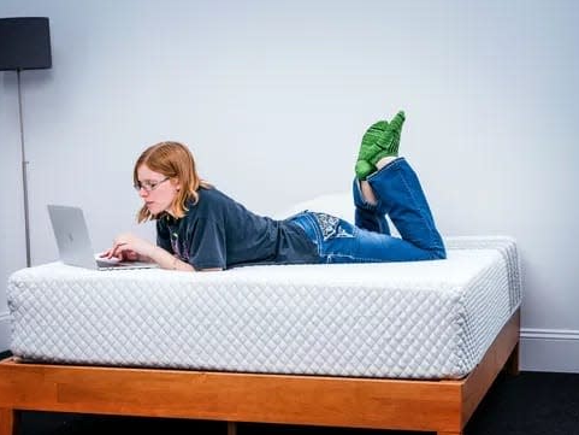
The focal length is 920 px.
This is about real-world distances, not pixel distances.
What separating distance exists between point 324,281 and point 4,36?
239 centimetres

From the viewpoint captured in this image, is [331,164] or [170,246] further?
[331,164]

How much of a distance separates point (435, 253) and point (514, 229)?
0.91m

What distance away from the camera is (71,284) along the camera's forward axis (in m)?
2.59

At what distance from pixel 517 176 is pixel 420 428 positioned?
180 centimetres

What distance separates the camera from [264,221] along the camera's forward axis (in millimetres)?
2946

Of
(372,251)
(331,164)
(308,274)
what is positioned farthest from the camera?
(331,164)

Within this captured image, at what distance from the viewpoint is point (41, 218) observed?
445cm

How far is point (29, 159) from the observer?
4.43 metres

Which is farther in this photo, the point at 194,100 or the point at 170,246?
the point at 194,100

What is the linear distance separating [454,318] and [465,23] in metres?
1.92

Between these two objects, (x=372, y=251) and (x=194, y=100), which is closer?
(x=372, y=251)

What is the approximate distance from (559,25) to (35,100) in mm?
2432

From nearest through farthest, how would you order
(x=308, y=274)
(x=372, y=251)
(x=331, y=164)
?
(x=308, y=274), (x=372, y=251), (x=331, y=164)

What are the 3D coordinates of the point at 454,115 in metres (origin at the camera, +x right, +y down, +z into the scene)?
(0.70, -0.44, 3.93)

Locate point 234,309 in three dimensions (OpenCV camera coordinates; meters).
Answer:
(-0.15, 0.25, 2.47)

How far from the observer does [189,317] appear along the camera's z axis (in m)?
2.50

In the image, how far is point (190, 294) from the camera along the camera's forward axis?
8.21 feet

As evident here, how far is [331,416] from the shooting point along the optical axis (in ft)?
7.85

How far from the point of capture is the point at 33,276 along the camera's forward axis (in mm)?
2625

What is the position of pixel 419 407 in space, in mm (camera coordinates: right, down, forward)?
(327, 479, 2322)

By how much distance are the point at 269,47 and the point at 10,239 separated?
155cm

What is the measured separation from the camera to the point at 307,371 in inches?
95.7
